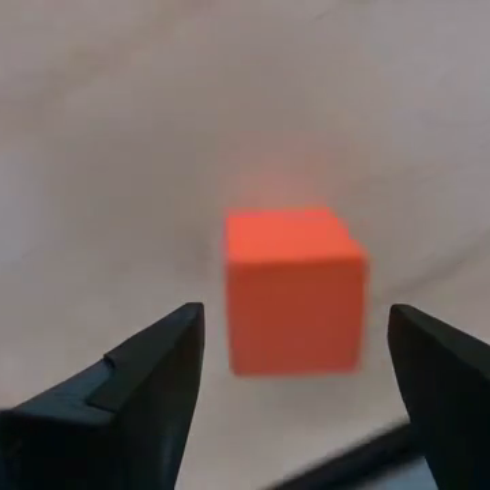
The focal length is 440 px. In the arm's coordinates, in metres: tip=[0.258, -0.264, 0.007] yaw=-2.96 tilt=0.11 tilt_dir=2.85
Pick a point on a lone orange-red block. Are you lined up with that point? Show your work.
Lone orange-red block: pixel (291, 289)
Going straight down, the gripper lands at: (305, 326)
Offset right in the picture ≈ -0.005 m
Offset up in the picture ≈ 0.017 m
Picture right, in the arm's axes = (cos(yaw), sin(yaw)) = (cos(-2.96), sin(-2.96)) = (-0.984, -0.181)
Picture up, in the arm's axes = (-sin(yaw), cos(yaw)) = (0.181, -0.984)
Move = offset right × picture right + offset up × picture up = -0.005 × (-0.984, -0.181) + 0.017 × (0.181, -0.984) = (0.008, -0.016) m
Target = tip + move = (0.258, -0.264) + (0.008, -0.016) = (0.266, -0.280) m
Distance to move = √(0.008² + (-0.016)²) = 0.018 m
Lined up (within 0.02 m)? 0.018 < 0.02, so yes
